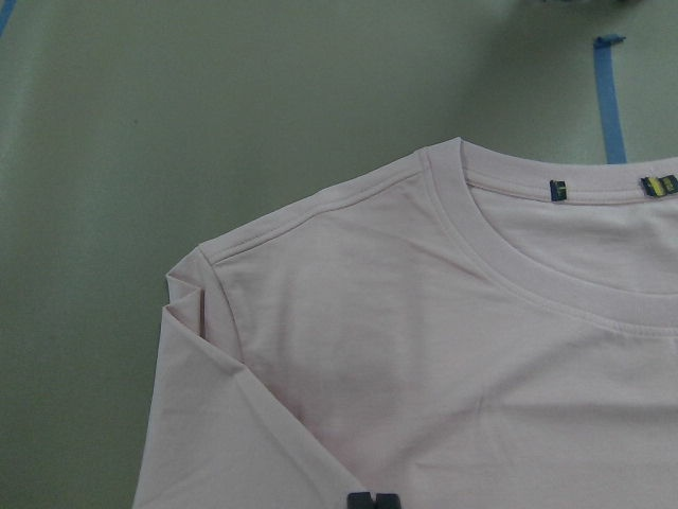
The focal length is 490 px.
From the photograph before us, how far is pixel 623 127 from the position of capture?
273mm

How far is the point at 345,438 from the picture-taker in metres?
0.22

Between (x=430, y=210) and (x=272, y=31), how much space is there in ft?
0.54

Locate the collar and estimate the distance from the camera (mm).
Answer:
[498,244], 253 mm

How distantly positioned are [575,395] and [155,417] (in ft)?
0.64

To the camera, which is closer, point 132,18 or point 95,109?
point 95,109

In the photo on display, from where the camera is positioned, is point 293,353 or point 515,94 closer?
point 293,353

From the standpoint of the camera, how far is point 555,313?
0.780 feet

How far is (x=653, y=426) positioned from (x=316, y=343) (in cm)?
15.5

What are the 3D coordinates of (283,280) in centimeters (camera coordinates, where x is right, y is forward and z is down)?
(-2.9, 25.6, 1.2)

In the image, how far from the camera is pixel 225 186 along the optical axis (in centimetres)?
28.0

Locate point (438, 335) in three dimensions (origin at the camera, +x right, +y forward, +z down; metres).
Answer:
(0.048, 0.238, 0.038)

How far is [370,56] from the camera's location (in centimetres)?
30.6

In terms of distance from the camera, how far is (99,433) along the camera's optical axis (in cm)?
23.4

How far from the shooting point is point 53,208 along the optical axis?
11.18 inches

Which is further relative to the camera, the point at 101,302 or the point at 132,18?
the point at 132,18

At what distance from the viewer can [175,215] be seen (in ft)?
0.90

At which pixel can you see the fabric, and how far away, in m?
[424, 350], 0.236 m

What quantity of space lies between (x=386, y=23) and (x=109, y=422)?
0.918 ft
